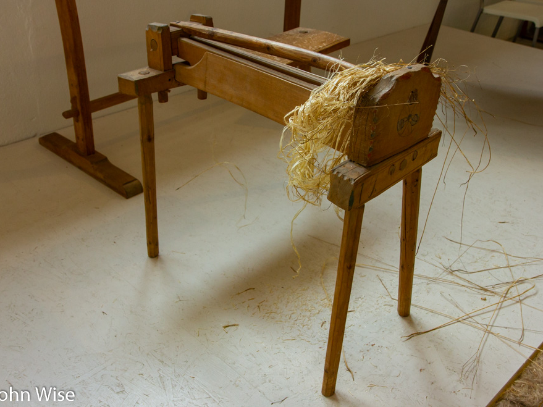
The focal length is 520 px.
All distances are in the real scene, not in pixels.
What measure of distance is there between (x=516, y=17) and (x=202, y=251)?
384 cm

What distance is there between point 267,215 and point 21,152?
4.21ft

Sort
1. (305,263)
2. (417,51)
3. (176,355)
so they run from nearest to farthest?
(176,355) → (305,263) → (417,51)

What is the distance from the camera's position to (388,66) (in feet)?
3.67

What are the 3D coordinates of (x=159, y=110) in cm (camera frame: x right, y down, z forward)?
(-65, -54, 299)

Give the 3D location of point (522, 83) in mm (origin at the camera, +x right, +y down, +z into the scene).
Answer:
(1740, -836, 3612)

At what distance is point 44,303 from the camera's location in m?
1.66

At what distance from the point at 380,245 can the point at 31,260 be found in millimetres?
1292

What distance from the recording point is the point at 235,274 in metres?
1.83

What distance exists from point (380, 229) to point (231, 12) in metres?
1.94

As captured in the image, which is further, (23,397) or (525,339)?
(525,339)

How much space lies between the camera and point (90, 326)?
1.59 metres

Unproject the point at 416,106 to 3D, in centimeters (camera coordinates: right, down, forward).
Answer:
(33, -22, 119)

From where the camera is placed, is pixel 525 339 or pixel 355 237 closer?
pixel 355 237

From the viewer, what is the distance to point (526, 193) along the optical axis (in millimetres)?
2367

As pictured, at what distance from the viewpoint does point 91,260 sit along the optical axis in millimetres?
1855

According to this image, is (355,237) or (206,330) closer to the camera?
(355,237)

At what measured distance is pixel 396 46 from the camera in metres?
4.31

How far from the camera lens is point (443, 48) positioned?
425cm

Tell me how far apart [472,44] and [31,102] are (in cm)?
353

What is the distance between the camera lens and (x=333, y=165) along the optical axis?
1.30m

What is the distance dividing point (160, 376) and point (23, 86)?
1756 mm

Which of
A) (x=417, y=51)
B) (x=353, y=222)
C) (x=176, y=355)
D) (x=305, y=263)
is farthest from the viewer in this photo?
(x=417, y=51)
